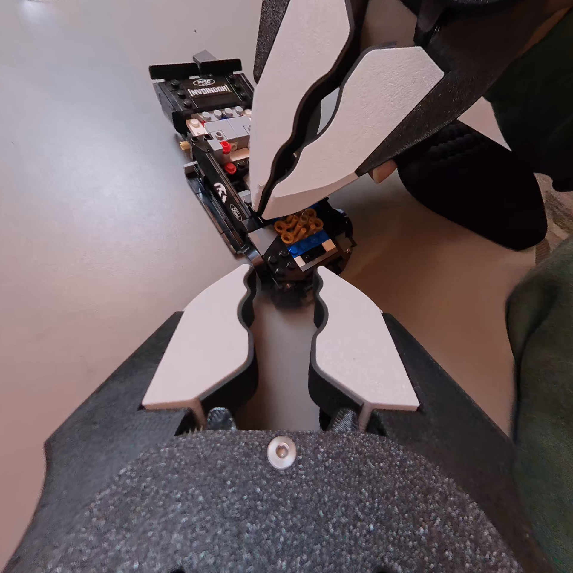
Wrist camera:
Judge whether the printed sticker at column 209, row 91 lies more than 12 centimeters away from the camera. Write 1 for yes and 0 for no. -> 1
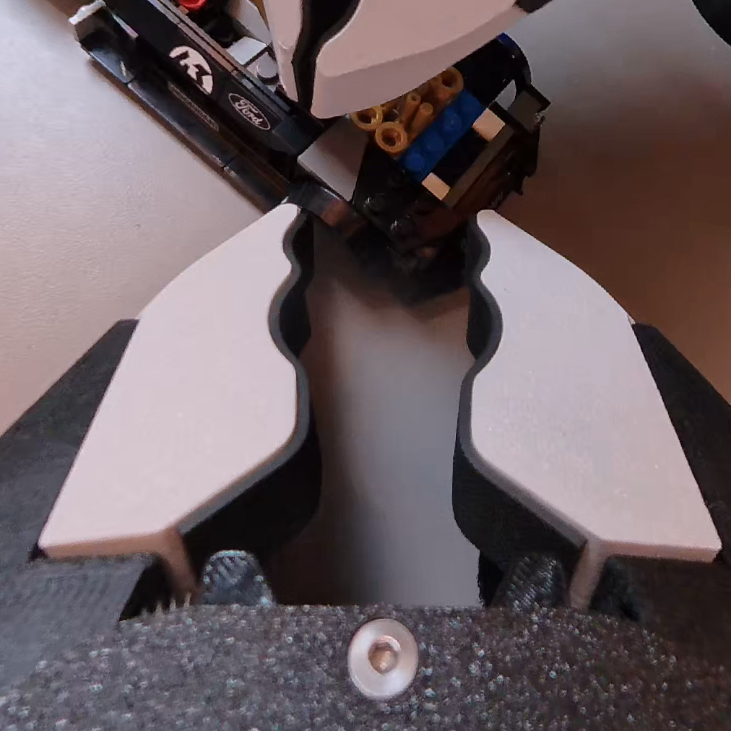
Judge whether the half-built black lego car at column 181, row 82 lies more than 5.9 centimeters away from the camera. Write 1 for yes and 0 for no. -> 1
